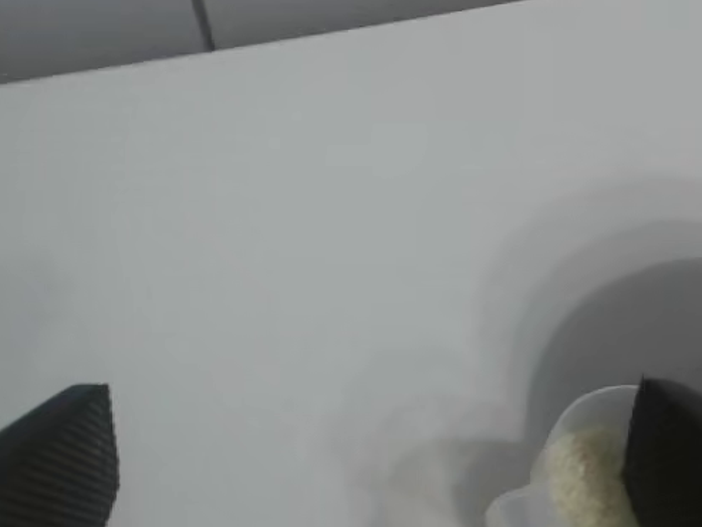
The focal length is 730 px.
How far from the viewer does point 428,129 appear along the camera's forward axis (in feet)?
1.392

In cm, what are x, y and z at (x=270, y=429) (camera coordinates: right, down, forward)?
(-3.9, 8.0, 35.2)

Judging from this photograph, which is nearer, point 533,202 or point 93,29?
point 533,202

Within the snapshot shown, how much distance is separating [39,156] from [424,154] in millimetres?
216

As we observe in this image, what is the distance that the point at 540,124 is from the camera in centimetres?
42.7

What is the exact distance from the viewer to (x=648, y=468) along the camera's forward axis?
113 millimetres

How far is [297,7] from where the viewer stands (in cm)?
53.4

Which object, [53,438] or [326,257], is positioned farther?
[326,257]

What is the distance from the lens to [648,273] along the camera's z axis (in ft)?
1.268

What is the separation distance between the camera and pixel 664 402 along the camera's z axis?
0.352 feet

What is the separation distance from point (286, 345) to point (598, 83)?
0.818ft

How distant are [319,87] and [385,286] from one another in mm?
134

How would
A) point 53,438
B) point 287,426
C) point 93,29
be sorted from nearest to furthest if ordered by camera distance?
point 53,438 < point 287,426 < point 93,29

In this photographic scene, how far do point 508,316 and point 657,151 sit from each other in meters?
0.141

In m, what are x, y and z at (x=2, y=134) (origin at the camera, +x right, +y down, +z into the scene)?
(-0.196, -0.073, 0.419)

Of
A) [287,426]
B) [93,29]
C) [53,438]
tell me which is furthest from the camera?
[93,29]

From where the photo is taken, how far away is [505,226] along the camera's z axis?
39.9 cm

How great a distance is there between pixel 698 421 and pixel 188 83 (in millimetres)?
389

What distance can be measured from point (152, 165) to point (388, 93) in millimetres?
144

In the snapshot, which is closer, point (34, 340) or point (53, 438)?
point (53, 438)

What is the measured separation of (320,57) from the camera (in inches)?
17.57

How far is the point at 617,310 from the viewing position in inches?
14.89

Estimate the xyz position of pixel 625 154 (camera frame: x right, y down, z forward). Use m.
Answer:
(0.160, -0.064, 0.418)
